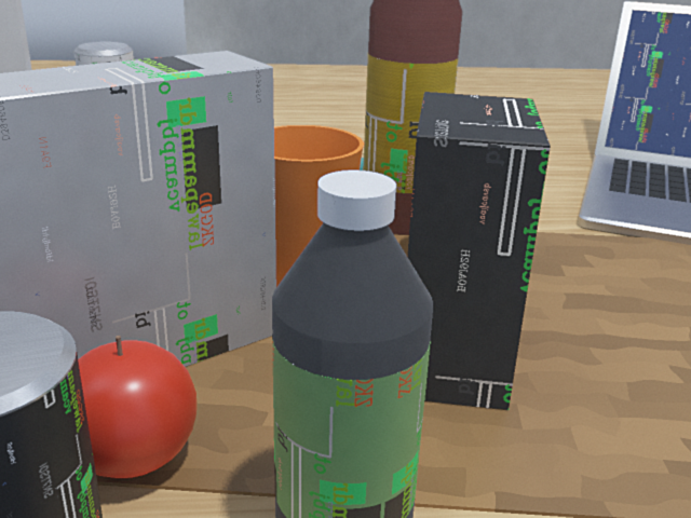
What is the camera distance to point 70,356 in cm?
28.7

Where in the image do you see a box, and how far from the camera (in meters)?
[476, 237], 0.387 meters

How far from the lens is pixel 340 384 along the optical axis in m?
0.287

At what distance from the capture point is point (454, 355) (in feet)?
1.381

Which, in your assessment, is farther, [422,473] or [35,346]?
[422,473]

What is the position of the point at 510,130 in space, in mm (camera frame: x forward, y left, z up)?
(381, -85, 67)

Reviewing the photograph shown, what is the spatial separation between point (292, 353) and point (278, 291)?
0.090 ft

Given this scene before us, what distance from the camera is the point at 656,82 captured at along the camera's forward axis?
0.842 metres

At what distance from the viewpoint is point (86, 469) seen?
0.998 feet

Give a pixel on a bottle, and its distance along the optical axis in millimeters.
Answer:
[350,362], 282 millimeters

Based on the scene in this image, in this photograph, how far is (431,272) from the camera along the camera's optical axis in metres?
0.400

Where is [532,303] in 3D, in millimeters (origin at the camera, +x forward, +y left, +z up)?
(549, -140, -33)

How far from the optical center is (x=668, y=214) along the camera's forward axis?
0.691 meters

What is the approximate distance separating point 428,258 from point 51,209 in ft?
0.642

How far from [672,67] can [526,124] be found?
54.8 centimetres

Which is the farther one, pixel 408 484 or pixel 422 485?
pixel 422 485

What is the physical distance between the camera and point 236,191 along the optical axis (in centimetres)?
43.7

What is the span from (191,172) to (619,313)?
0.326 meters
